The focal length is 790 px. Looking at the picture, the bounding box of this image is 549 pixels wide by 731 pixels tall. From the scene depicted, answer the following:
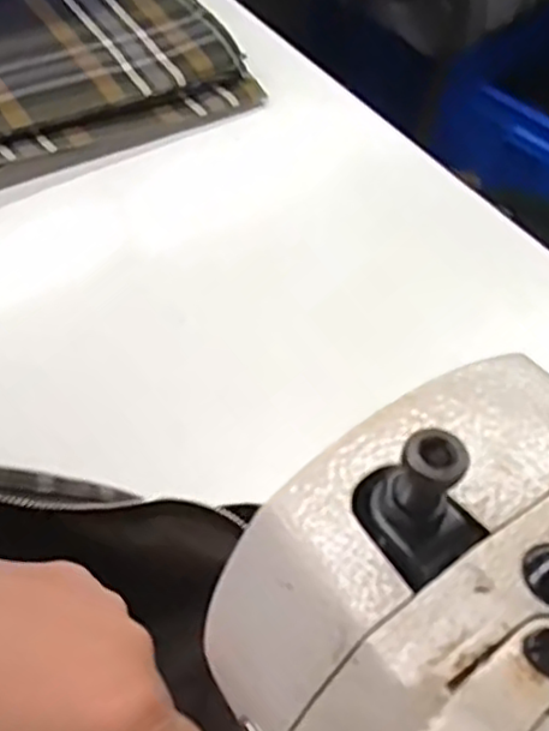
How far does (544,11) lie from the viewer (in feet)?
4.485

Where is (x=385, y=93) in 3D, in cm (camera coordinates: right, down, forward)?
(18.5, -45.8, 142.3)

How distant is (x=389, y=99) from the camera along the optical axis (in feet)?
4.686

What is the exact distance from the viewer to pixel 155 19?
1.962 feet

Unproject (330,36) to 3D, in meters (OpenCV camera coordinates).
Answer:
(0.088, -0.534, 1.373)

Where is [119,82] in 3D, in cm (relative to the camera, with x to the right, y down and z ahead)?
(-10.7, -19.0, 55.6)

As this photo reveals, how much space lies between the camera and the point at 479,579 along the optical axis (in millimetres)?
124

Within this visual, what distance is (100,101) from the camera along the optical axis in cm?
54.4

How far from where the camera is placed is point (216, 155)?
22.19 inches

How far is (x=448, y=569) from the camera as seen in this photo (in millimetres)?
126

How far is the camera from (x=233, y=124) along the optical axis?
1.879 feet

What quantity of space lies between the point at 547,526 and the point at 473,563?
0.048ft

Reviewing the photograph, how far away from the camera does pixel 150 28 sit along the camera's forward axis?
594mm
